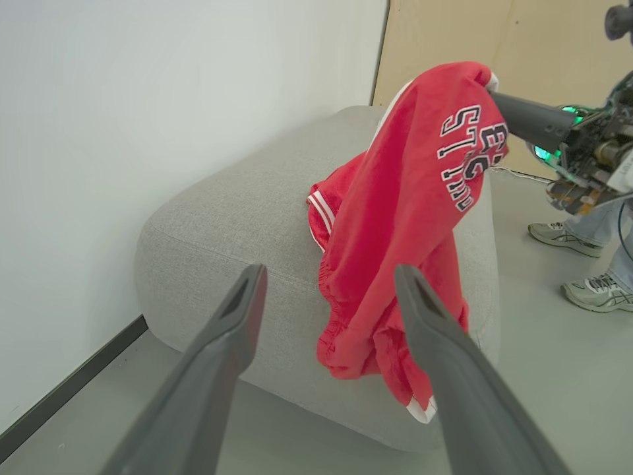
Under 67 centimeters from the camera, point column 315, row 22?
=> no
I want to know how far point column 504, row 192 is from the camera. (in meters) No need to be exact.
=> I'd estimate 1.44 meters.
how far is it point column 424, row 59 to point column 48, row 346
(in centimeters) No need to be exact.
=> Best guess: 161 centimeters.
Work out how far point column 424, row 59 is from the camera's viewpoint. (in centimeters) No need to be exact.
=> Approximately 140 centimeters.
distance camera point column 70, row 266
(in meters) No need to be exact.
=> Depth: 0.50 meters.
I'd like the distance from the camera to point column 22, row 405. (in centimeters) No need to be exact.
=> It's 49 centimeters away.
